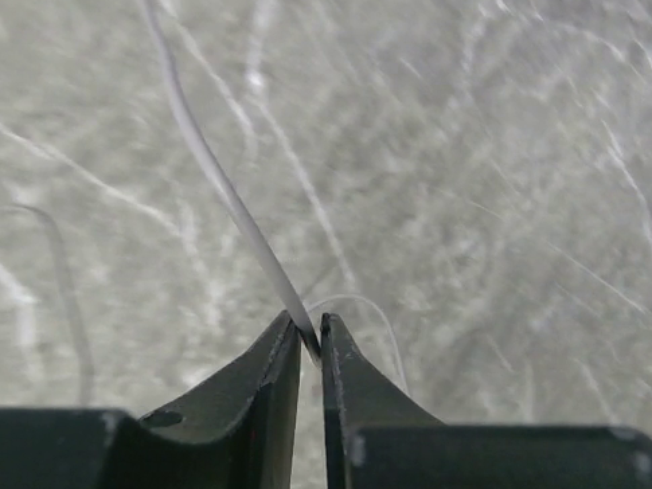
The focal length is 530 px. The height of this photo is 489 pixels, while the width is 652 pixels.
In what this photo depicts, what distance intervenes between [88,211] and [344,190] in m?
0.217

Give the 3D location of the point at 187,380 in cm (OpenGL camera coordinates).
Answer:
(-10.7, -10.6, -40.5)

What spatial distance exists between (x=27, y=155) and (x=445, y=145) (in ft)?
1.178

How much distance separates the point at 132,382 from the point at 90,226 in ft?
0.443

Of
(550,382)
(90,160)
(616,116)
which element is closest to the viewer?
(550,382)

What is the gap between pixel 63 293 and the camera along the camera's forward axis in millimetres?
431

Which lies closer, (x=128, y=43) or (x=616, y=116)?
(x=616, y=116)

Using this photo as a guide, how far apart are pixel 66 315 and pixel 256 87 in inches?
9.65

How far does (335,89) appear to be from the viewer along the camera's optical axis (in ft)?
1.460

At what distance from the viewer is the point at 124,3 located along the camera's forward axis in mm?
485

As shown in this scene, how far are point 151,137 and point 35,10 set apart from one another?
0.590ft

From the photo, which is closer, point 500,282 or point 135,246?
point 500,282

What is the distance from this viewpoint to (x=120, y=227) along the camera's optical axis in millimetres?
438

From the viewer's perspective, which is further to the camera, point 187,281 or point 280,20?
point 280,20

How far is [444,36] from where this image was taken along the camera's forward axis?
44.5 centimetres

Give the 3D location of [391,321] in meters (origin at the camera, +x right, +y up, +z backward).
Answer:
(0.050, -0.059, -0.399)

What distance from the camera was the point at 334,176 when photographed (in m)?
0.429

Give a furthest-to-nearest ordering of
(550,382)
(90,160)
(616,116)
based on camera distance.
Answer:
(90,160), (616,116), (550,382)

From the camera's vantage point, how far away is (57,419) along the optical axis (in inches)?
1.40

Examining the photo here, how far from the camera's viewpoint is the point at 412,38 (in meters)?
0.448

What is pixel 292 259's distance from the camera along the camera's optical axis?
41.8cm

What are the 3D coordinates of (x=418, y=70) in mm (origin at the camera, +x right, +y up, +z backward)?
(77, 145, -441)

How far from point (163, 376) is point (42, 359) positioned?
103 millimetres
